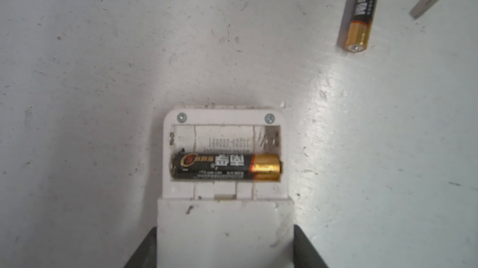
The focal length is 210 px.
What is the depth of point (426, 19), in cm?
11.4
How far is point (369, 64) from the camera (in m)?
0.113
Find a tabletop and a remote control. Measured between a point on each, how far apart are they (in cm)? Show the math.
Tabletop: at (123, 44), depth ≈ 11.5 cm
Remote control: at (225, 237), depth ≈ 8.2 cm
Difference across the image ≈ 9.8 cm
Depth difference = 11.5 − 8.2 = 3.3 cm
Total distance = √(difference across the image² + depth difference²) = √(9.8² + 3.3²) = 10.3 cm
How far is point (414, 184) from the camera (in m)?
0.110
